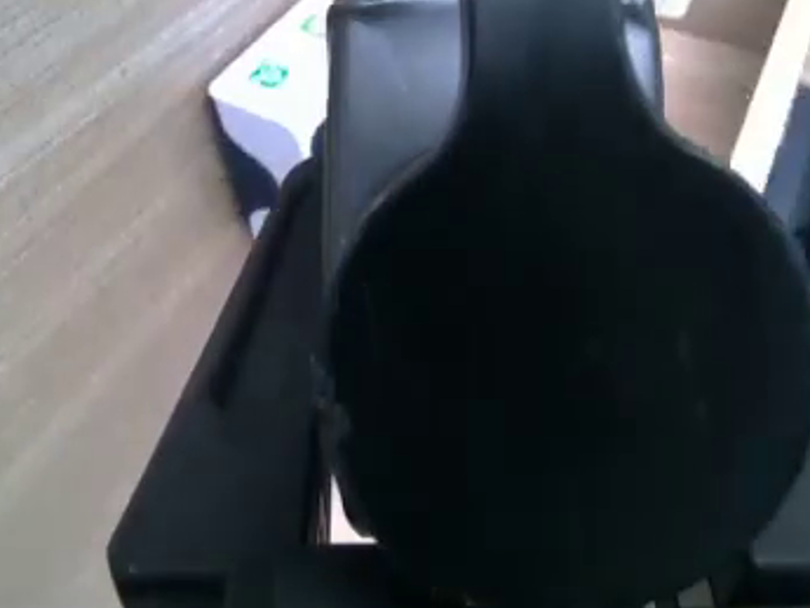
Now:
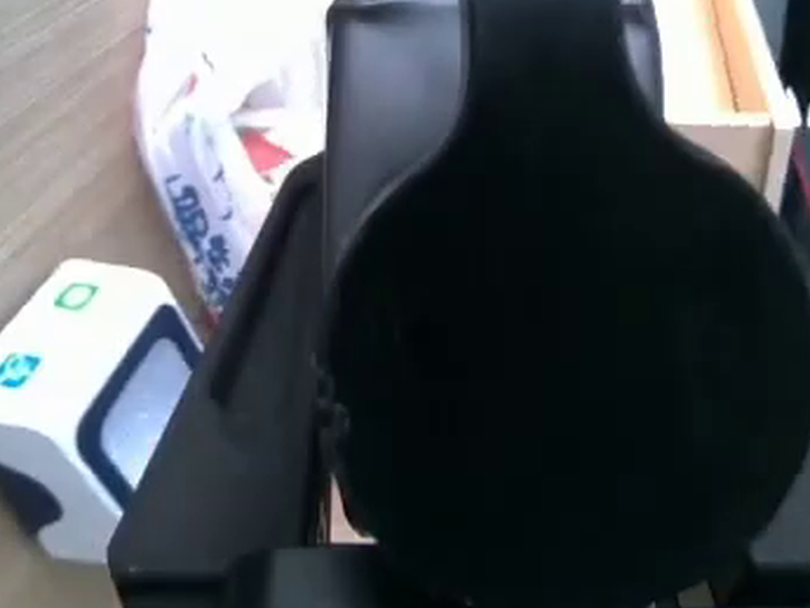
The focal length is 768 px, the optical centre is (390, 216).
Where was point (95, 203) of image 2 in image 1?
out of view
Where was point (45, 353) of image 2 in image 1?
[292, 68]
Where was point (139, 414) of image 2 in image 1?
hidden
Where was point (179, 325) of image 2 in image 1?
hidden
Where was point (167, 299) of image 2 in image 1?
hidden
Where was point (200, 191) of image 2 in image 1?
out of view
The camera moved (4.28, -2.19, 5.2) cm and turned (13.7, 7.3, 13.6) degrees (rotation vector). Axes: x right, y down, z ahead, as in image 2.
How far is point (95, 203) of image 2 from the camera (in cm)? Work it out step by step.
In image 1: out of view, so can't triangulate
Depth ≈ 38.9 cm
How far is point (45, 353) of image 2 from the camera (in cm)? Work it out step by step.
In image 1: (292, 68)
Lens distortion: small
Without the rotation = (292, 68) rotated by (-13.7, -7.3, -13.6) degrees = (182, 290)
Shift in x = 182 − 45 = 137 px
Pixels from centre = 182 − 390 = -208 px
Depth = (focal length × move right − pixels from centre × move ahead) / shift = (768 × 4.28 − (-208) × 5.2) / 137 = (3287.04 − (-1081.6)) / 137 = 4368.64 / 137 = 31.9 cm
